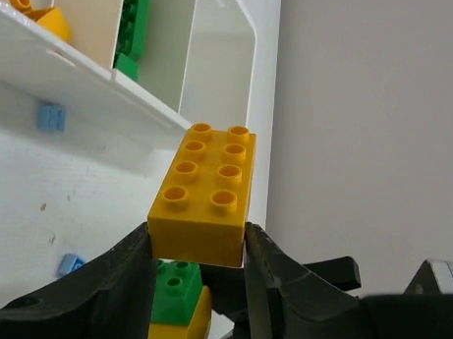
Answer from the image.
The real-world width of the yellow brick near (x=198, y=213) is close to 3 cm.
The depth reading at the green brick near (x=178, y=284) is 21 cm.
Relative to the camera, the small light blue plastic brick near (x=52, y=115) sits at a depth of 27 cm.
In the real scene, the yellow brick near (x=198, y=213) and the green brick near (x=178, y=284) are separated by 10 cm, point to point.
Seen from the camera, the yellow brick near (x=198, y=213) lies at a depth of 13 cm.
